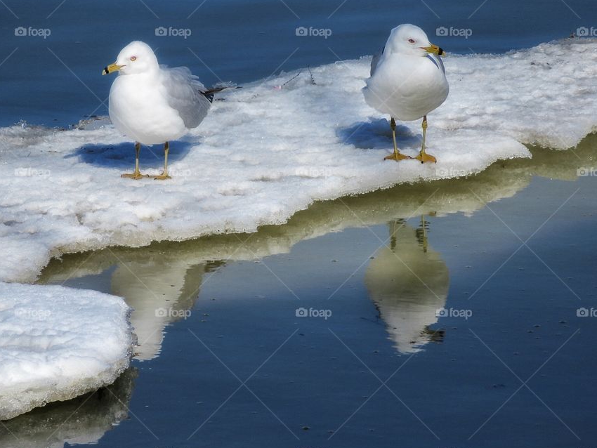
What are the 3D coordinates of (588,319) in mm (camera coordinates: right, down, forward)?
(1809, 597, 6100)

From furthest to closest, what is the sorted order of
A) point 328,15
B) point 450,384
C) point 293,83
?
point 328,15
point 293,83
point 450,384

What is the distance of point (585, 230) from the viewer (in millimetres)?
7396

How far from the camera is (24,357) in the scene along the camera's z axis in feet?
17.6

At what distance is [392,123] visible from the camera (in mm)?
9046

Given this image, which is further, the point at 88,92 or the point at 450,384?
the point at 88,92

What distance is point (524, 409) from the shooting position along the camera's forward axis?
5.15 meters

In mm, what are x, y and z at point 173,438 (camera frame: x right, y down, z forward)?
(-625, 1076, 4921)

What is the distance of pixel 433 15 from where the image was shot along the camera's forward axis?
532 inches

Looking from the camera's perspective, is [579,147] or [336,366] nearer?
[336,366]

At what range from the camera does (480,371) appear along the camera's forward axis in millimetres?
5510

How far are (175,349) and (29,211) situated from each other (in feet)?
8.19

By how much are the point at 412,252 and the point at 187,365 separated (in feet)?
7.25

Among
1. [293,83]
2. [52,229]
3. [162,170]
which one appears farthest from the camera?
[293,83]

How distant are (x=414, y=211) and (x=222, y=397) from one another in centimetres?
311

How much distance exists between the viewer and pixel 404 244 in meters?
7.31

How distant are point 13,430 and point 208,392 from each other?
3.37ft

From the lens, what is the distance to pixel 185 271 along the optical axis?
22.6ft

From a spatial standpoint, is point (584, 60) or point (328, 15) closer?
point (584, 60)

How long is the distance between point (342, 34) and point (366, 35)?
12.9 inches

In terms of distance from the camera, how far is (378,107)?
8.81m

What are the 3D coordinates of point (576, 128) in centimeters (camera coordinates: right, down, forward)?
(268, -92, 939)

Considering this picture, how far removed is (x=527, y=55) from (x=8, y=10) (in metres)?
7.00
